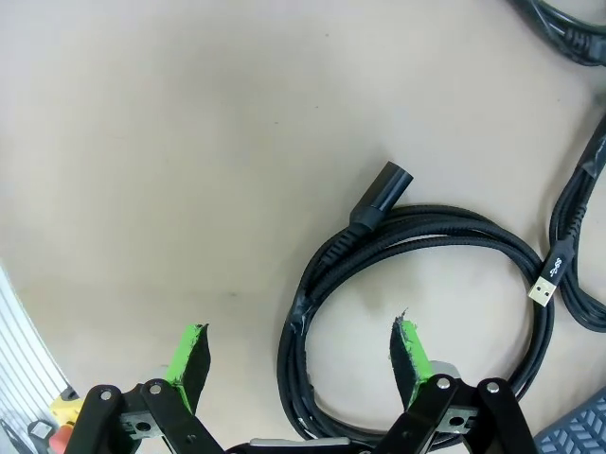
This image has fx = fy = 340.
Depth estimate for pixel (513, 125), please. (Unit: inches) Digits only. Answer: 6.0
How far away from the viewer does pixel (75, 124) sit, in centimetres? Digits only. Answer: 15.6
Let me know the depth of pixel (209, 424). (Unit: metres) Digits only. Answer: 0.198
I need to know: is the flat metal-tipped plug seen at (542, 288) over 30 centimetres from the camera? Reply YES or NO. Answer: NO
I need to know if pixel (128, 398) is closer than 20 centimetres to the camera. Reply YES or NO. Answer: YES
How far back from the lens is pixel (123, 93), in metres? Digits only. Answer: 0.153
